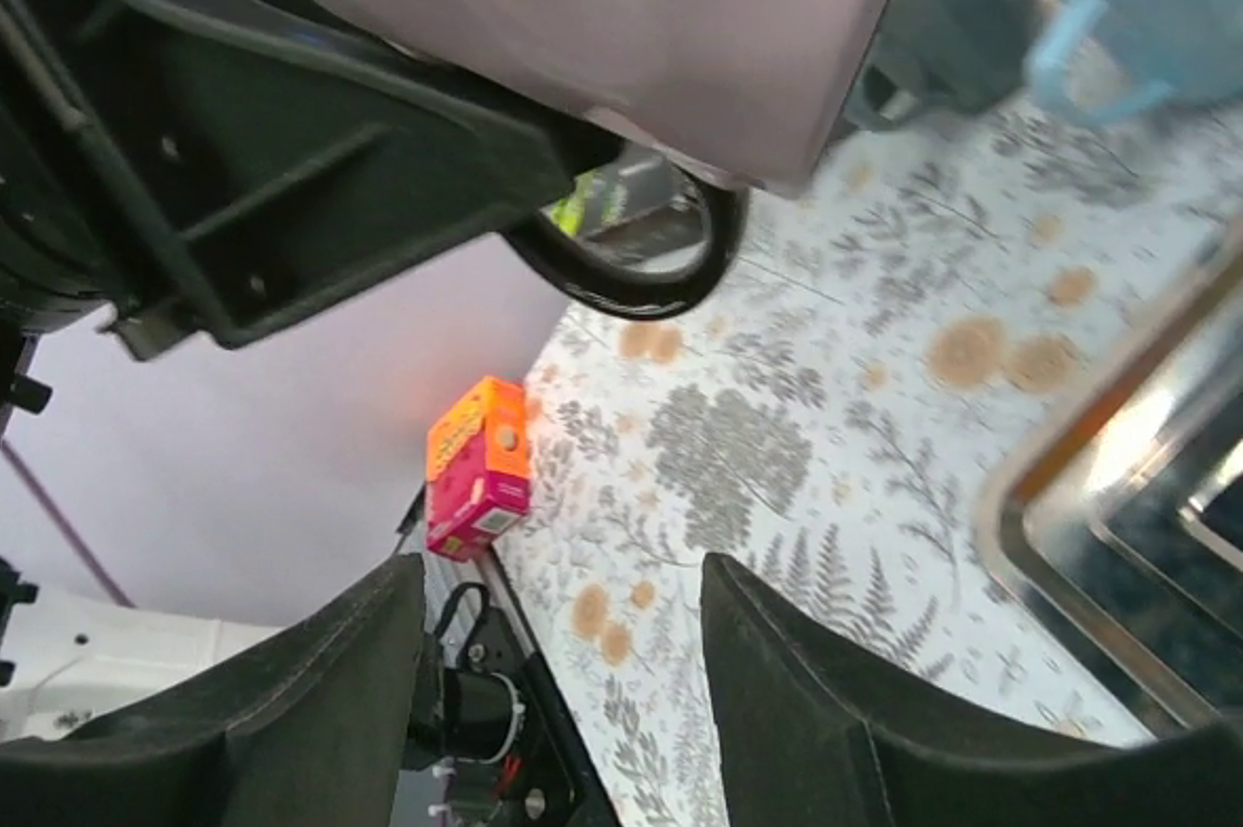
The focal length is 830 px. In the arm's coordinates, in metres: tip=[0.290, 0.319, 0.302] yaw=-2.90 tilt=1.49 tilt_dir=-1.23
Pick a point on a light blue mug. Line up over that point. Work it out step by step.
Light blue mug: pixel (1161, 7)
Where the gripper would land: (1170, 780)
Error right in the picture ≈ 0.115 m
Error up in the picture ≈ 0.241 m
Picture right, in the arm's axes = (cos(yaw), sin(yaw)) = (cos(-2.90), sin(-2.90)) = (-0.971, -0.239)
Picture up, in the arm's axes = (-sin(yaw), cos(yaw)) = (0.239, -0.971)
Move = error right * picture right + error up * picture up = 0.115 * (-0.971, -0.239) + 0.241 * (0.239, -0.971) = (-0.054, -0.261) m
Goal = tip + move = (0.290, 0.319) + (-0.054, -0.261) = (0.236, 0.058) m
Distance to move = sqrt((-0.054)^2 + (-0.261)^2) = 0.267 m
Already lined up (within 0.02 m)? 0.267 >= 0.02, so no
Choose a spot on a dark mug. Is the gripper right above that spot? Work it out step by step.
Dark mug: pixel (959, 20)
Where the gripper would land: (1170, 780)
Error right in the picture ≈ 0.055 m, ignoring height (the point only appears left of the landing spot because of the viewpoint)
Error up in the picture ≈ 0.327 m
Picture right, in the arm's axes = (cos(yaw), sin(yaw)) = (cos(-2.90), sin(-2.90)) = (-0.971, -0.239)
Picture up, in the arm's axes = (-sin(yaw), cos(yaw)) = (0.239, -0.971)
Move = error right * picture right + error up * picture up = 0.055 * (-0.971, -0.239) + 0.327 * (0.239, -0.971) = (0.025, -0.331) m
Goal = tip + move = (0.290, 0.319) + (0.025, -0.331) = (0.315, -0.012) m
Distance to move = sqrt(0.025^2 + (-0.331)^2) = 0.332 m
Lined up (within 0.02 m)? 0.332 >= 0.02, so no
